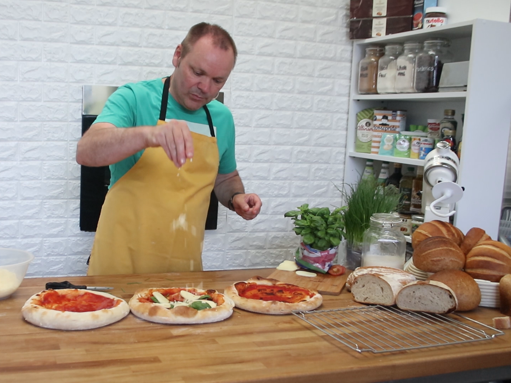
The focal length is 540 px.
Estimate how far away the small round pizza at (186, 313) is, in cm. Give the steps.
Edges: (128, 305), (234, 305)
True span ≈ 30.4 cm
Span in the image = 234 − 128 = 106 px
Distance from the camera = focal length × true span ÷ span in the image = 540 × 30.4 ÷ 106 = 154.9 cm
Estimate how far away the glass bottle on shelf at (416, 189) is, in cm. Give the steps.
Edges: (418, 165), (415, 212)
True span ≈ 26.2 cm
Span in the image = √((418 − 415)² + (212 − 165)²) = 47 px
Distance from the camera = focal length × true span ÷ span in the image = 540 × 26.2 ÷ 47 = 301.0 cm
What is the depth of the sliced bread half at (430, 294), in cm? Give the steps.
Edges: (396, 295), (457, 301)
True span ≈ 18.6 cm
Span in the image = √((457 − 396)² + (301 − 295)²) = 61 px
Distance from the camera = focal length × true span ÷ span in the image = 540 × 18.6 ÷ 61 = 164.7 cm
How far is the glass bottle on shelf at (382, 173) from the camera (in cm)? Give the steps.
Edges: (387, 162), (381, 183)
True span ≈ 13.6 cm
Span in the image = √((387 − 381)² + (183 − 162)²) = 22 px
Distance from the camera = focal length × true span ÷ span in the image = 540 × 13.6 ÷ 22 = 333.8 cm
